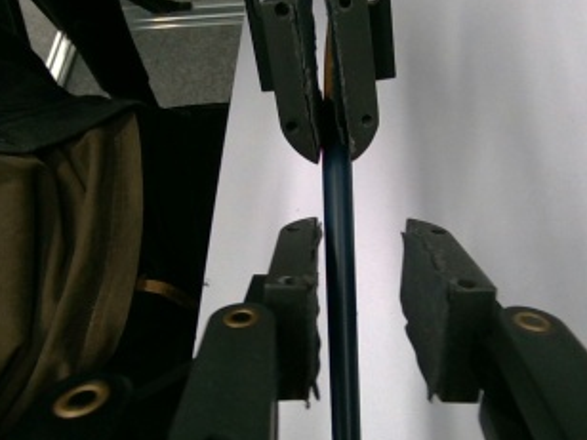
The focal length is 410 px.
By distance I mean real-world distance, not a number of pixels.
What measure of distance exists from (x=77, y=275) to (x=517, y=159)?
282 millimetres

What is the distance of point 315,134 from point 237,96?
160 millimetres

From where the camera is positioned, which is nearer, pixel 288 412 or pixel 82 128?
pixel 288 412

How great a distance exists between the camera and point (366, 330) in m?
0.183

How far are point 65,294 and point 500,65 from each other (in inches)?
11.97

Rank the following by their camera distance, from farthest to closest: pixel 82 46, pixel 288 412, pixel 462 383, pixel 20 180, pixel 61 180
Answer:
pixel 82 46 → pixel 61 180 → pixel 20 180 → pixel 288 412 → pixel 462 383

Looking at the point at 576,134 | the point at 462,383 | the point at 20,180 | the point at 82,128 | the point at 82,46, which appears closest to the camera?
the point at 462,383

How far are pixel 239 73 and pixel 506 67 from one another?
153mm

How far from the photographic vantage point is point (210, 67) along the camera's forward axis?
1061mm

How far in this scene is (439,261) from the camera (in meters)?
0.078

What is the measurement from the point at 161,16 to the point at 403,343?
1237 millimetres

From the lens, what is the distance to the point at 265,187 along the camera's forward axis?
221 millimetres

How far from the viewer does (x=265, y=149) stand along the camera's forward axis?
230 millimetres

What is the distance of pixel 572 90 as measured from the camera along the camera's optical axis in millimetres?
207

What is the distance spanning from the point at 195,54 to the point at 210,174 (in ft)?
2.776

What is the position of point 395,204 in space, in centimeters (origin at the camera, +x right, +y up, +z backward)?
(5.1, 0.8, -20.3)

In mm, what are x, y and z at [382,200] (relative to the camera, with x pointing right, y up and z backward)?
(45, 9, -205)

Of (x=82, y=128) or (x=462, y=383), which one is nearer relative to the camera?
(x=462, y=383)

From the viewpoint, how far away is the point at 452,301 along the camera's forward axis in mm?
69

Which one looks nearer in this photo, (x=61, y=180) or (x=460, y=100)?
(x=460, y=100)

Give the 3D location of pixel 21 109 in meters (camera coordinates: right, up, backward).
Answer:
(-0.216, 0.088, -0.342)

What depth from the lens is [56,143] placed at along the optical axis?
0.336 metres

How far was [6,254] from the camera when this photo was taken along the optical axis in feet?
0.891
